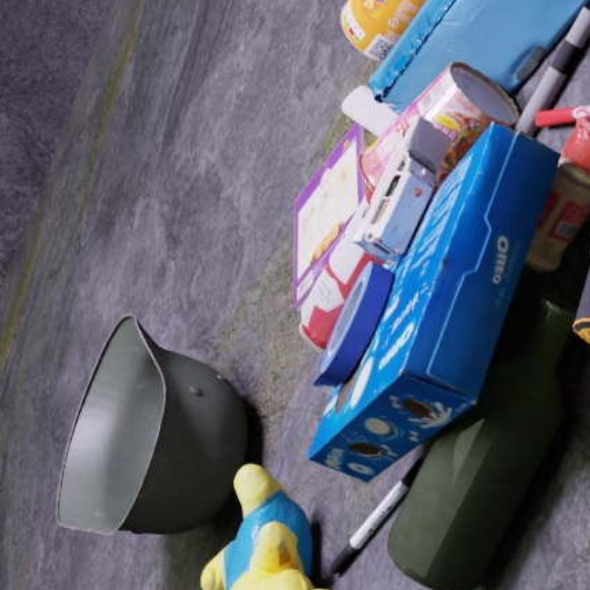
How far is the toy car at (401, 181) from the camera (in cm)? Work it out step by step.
Edge pixels: (443, 131), (369, 253)
Physical span ≈ 10.6 cm
Span in pixels = √((443 − 369)² + (253 − 131)²) = 143 px
Focal length ≈ 1270 px
Depth = focal length × physical span / span in pixels = 1270 × 10.6 / 143 = 94.1 cm
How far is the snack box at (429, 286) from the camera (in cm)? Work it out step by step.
Edge pixels: (528, 139), (363, 481)
Physical span ≈ 27.0 cm
Span in pixels = √((528 − 363)² + (481 − 139)²) = 380 px
Depth = focal length × physical span / span in pixels = 1270 × 27.0 / 380 = 90.2 cm
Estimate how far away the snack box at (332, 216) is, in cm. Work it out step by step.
Edge pixels: (360, 129), (296, 306)
Physical span ≈ 18.1 cm
Span in pixels = √((360 − 296)² + (306 − 129)²) = 188 px
Depth = focal length × physical span / span in pixels = 1270 × 18.1 / 188 = 122.3 cm
